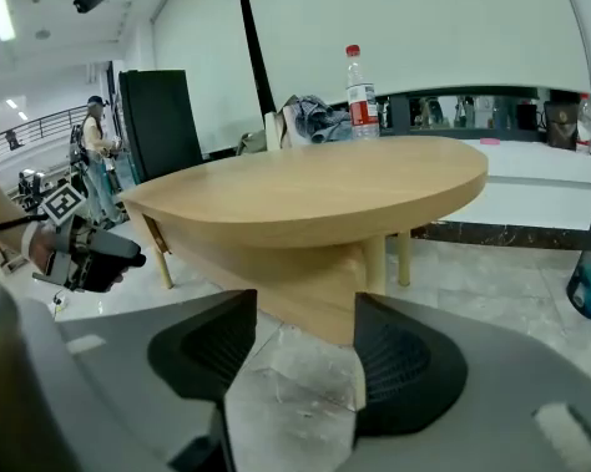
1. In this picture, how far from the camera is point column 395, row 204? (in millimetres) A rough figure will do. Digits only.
75
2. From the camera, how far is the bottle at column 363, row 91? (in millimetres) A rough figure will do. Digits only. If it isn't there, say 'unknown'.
306
